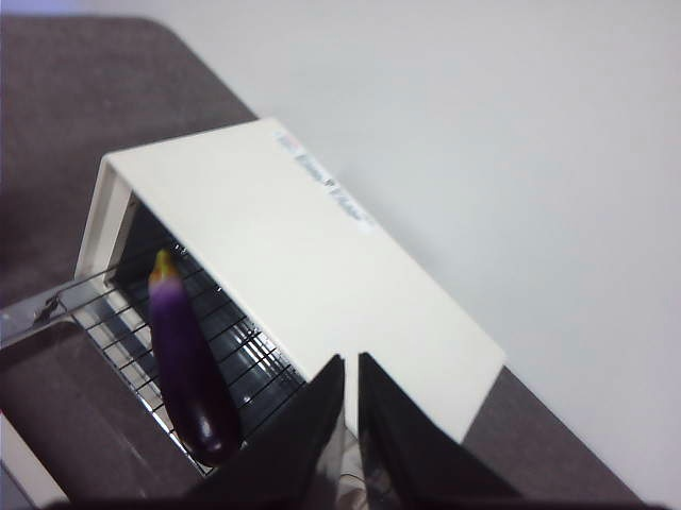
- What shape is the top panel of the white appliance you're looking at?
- Rectangular
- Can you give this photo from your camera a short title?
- Eggplant on a Toaster Oven Rack
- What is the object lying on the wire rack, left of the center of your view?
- A purple toy eggplant
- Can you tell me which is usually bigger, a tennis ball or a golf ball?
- A tennis ball
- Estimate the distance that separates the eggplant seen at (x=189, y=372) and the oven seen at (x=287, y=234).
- Around 144 millimeters
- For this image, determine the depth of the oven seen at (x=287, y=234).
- Around 432 millimeters
